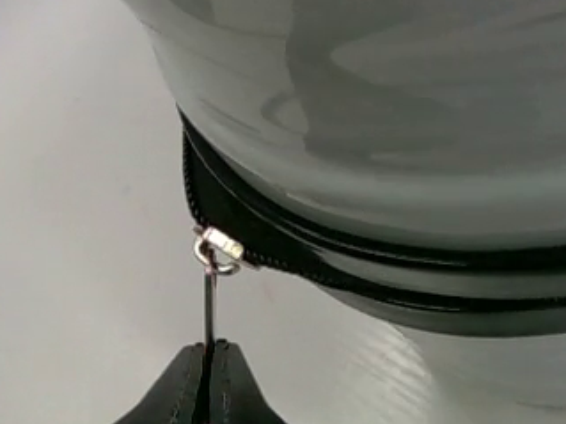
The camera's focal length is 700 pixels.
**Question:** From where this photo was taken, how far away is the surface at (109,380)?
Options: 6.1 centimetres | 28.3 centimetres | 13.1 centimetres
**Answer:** 28.3 centimetres

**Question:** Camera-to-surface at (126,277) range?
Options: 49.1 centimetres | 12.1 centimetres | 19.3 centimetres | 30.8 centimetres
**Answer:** 30.8 centimetres

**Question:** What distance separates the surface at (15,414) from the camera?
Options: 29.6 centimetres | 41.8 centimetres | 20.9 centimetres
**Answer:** 29.6 centimetres

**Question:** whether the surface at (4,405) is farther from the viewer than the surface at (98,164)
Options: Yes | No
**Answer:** No

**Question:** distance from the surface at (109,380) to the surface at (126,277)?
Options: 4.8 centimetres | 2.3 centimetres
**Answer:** 4.8 centimetres

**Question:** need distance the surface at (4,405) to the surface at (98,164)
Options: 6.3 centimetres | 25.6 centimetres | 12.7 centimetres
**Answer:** 12.7 centimetres

